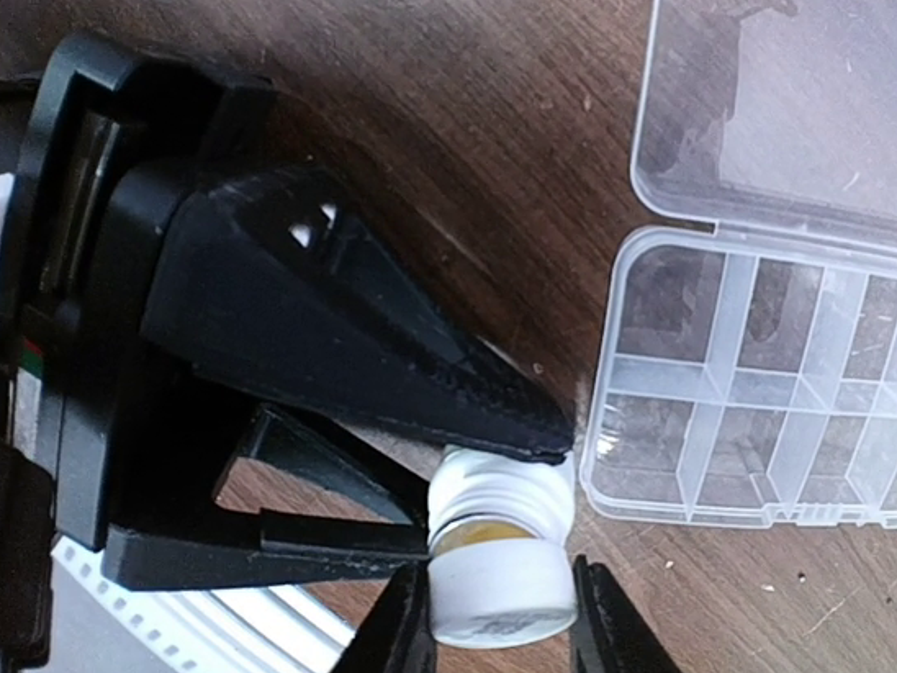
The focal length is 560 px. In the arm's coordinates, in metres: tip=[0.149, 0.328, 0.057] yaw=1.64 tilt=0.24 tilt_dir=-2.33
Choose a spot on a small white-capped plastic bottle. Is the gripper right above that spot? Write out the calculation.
Small white-capped plastic bottle: pixel (498, 511)
Where the gripper would land: (503, 588)
Error right in the image ≈ -0.002 m
Error up in the image ≈ 0.014 m
Image right, in the arm's axes = (cos(yaw), sin(yaw)) = (cos(1.64), sin(1.64)) = (-0.069, 0.998)
Image up, in the arm's axes = (-sin(yaw), cos(yaw)) = (-0.998, -0.069)
Move = error right · image right + error up · image up = -0.002 · (-0.069, 0.998) + 0.014 · (-0.998, -0.069) = (-0.014, -0.003) m
New position = tip + move = (0.149, 0.328) + (-0.014, -0.003) = (0.135, 0.325) m
Distance to move = √((-0.014)² + (-0.003)²) = 0.014 m
Lined up (within 0.02 m)? 0.014 < 0.02, so yes
